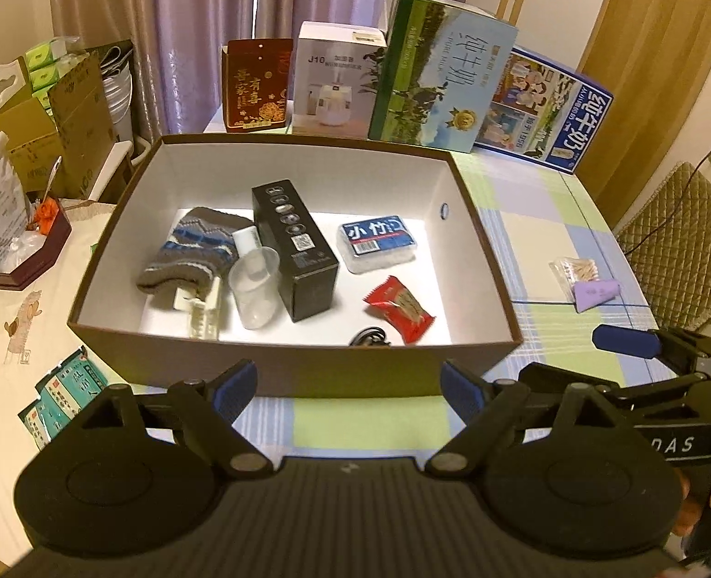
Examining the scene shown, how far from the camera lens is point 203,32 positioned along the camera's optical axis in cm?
102.1

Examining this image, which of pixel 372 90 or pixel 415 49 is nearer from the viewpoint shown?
pixel 415 49

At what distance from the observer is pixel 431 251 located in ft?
1.391

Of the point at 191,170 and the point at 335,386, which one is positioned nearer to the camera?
the point at 335,386

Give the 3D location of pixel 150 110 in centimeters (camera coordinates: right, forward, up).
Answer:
(-93.7, 119.2, 81.0)

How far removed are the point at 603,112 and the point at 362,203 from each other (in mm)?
579

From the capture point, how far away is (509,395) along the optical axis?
9.0cm

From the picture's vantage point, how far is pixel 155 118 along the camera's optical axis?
1.235 metres

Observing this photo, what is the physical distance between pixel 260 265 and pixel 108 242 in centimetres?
14.2

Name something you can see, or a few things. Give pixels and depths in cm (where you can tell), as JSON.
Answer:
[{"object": "knitted sock", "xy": [193, 256], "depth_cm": 30.7}, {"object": "tall black carton", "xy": [296, 251], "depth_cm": 29.7}, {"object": "red snack packet", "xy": [400, 309], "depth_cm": 34.4}, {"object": "box", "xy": [285, 366], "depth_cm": 23.2}, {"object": "checked tablecloth", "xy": [533, 228], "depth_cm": 50.5}, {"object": "clear plastic cup", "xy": [255, 288]}]

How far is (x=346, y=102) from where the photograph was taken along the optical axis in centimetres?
49.9

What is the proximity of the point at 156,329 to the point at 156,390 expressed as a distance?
0.067m

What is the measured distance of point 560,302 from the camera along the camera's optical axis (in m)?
0.423

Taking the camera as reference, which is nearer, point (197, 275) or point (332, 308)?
point (197, 275)

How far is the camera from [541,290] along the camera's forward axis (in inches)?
16.92

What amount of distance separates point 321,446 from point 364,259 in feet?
0.664

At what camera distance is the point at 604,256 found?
0.503 meters

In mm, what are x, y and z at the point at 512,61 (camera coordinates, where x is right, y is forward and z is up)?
(282, 462, 403)
